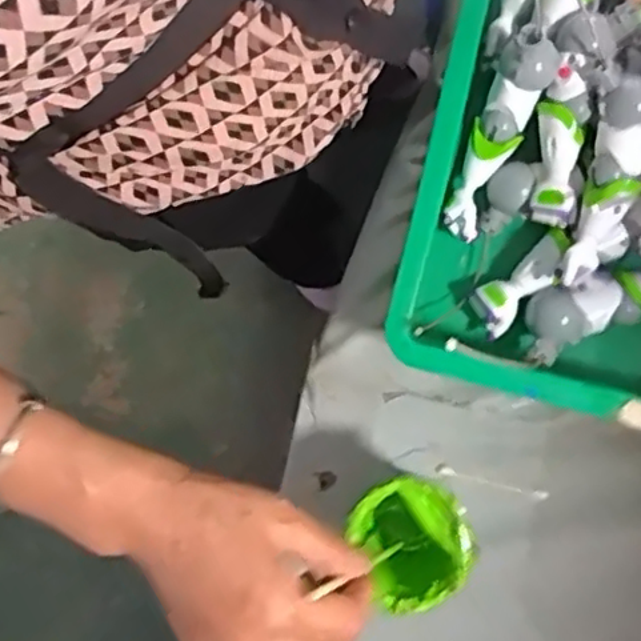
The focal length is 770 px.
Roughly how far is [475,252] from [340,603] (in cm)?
25.0

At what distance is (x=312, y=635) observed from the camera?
394mm

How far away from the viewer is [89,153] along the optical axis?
34.1cm

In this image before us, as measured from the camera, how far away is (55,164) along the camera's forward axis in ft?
1.143

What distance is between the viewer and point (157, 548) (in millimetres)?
399

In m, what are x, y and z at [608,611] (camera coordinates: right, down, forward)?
(0.188, 0.182, 0.552)

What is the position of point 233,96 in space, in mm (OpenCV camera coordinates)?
(-39, -101, 332)

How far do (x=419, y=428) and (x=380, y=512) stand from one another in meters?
0.060

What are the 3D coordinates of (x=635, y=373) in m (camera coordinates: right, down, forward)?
(0.213, 0.031, 0.538)

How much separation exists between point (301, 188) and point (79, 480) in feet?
2.931

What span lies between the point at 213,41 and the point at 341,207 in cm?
92.6

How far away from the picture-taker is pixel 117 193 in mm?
368

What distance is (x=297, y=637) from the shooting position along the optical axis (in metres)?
0.391

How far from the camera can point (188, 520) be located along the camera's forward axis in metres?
0.391

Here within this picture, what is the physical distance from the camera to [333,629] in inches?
15.87

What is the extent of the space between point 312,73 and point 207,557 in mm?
232

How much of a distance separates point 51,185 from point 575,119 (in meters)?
0.317

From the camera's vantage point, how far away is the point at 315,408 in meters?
0.562
